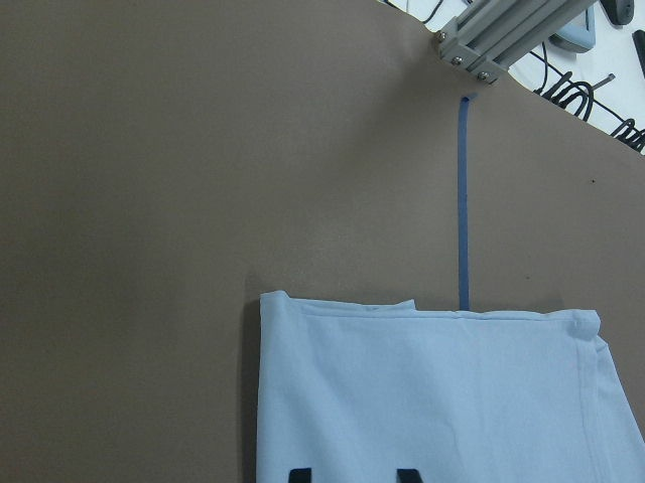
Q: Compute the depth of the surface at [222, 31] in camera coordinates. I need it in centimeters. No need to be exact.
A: 33 cm
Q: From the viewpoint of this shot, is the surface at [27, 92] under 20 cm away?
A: no
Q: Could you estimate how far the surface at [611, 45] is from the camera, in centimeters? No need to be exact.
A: 87 cm
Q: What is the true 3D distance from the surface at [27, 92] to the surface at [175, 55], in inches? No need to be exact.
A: 4 in
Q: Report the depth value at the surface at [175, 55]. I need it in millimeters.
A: 305 mm
